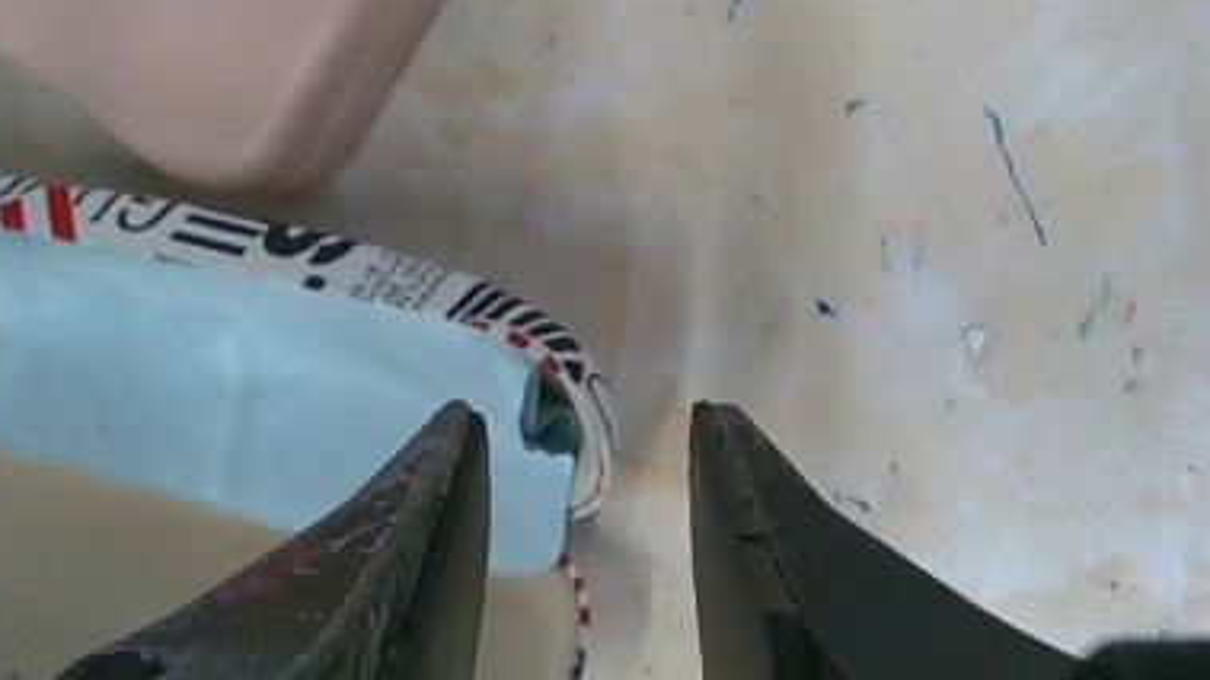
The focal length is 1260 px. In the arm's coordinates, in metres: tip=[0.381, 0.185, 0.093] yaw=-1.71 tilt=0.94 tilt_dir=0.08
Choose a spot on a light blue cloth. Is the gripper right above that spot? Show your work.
Light blue cloth: at (253, 397)
Spot straight below the gripper: (720, 383)
Gap right in the image ~ -0.082 m
Gap up in the image ~ -0.003 m
Image right, in the arm's axes = (cos(yaw), sin(yaw)) = (cos(-1.71), sin(-1.71)) = (-0.139, -0.990)
Image up, in the arm's axes = (-sin(yaw), cos(yaw)) = (0.990, -0.139)
Move = gap right * image right + gap up * image up = -0.082 * (-0.139, -0.990) + (-0.003) * (0.990, -0.139) = (0.008, 0.082) m
Target = tip + move = (0.381, 0.185) + (0.008, 0.082) = (0.389, 0.267) m
Length of the move = sqrt(0.008**2 + 0.082**2) = 0.082 m
Lined up (within 0.02 m)? 0.082 >= 0.02, so no
